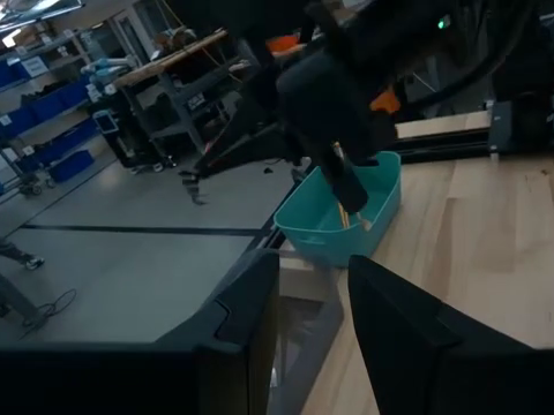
Depth comparison between the spot at pixel (77, 209) and the spot at pixel (34, 77): which is farther?
the spot at pixel (34, 77)
What's the distance from my viewpoint to the spot at pixel (501, 148)?
roughly 0.59 metres
From the camera, how far is the spot at pixel (176, 259)?
roughly 2.46 metres
Estimate depth: the spot at pixel (25, 197).
roughly 5.32 metres
Checking: how far is the spot at pixel (111, 98) from my camera right now?
roughly 3.86 metres
